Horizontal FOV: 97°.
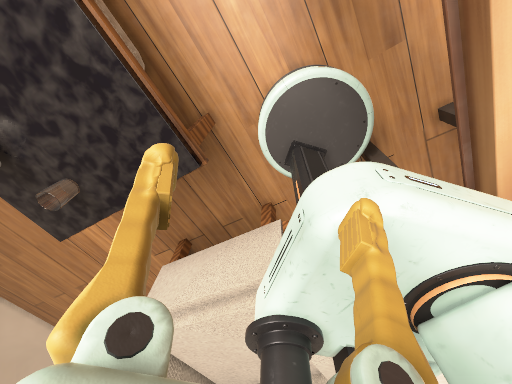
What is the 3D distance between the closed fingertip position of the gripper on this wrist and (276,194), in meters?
1.10

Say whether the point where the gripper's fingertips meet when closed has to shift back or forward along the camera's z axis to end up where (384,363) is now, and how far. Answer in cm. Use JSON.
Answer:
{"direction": "back", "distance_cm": 7.7}

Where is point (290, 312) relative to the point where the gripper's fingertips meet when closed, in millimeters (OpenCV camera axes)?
(31, 126, 103)

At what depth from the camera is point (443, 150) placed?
105.8cm

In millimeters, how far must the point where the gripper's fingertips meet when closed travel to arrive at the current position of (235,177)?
1063

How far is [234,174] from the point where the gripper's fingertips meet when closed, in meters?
1.06

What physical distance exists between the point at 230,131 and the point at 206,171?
0.828ft

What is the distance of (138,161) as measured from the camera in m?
0.70

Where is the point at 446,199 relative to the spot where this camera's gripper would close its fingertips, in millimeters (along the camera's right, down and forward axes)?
(145, 6, 44)

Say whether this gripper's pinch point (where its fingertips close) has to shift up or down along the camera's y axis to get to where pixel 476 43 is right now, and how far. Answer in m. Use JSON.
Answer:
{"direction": "up", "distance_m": 0.141}

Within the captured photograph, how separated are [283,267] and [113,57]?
0.63 m

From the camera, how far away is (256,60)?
0.90m

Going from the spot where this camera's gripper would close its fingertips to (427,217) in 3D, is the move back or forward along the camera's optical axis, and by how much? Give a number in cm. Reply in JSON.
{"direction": "forward", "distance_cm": 3.2}

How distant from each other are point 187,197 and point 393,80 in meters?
1.11

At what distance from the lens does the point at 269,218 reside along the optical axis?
3.748ft

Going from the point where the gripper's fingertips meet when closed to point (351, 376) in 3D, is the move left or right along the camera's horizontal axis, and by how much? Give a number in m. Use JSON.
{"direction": "right", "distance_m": 0.020}

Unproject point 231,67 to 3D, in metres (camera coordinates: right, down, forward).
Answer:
(-0.099, -0.503, 0.922)

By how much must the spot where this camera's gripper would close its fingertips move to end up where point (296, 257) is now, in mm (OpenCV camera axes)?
(32, 60, 74)

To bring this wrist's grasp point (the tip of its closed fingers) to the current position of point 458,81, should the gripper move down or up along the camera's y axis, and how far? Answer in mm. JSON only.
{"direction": "up", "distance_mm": 122}

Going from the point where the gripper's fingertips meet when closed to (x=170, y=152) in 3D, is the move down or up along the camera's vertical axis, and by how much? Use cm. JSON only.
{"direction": "up", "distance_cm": 2.0}
